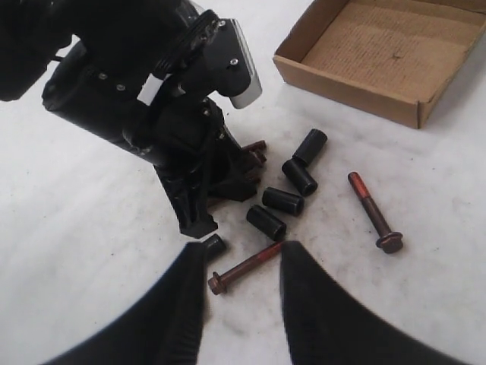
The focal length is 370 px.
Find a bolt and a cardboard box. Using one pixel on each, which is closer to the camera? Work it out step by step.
Bolt: at (390, 242), depth ≈ 28.3 cm
Cardboard box: at (383, 57), depth ≈ 37.8 cm
Compare the depths: 28.3 < 37.8
Closer: bolt
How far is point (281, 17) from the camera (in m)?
0.47
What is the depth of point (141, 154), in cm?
26.0
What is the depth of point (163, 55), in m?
0.23
